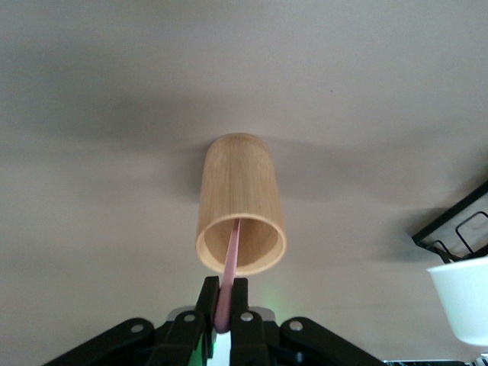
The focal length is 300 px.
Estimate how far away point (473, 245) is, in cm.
45.5
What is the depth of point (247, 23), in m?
0.25
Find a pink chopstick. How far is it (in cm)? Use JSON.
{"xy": [223, 313], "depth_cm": 13.4}
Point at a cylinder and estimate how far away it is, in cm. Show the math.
Position in the image: (239, 187)
Endpoints: (200, 204), (280, 204)
Apparent size = 280 - 200 = 80 px
Actual size ≈ 7.0 cm
Depth = focal length * actual size / apparent size = 300 * 7.0 / 80 = 26.2 cm
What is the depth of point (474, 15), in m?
0.26
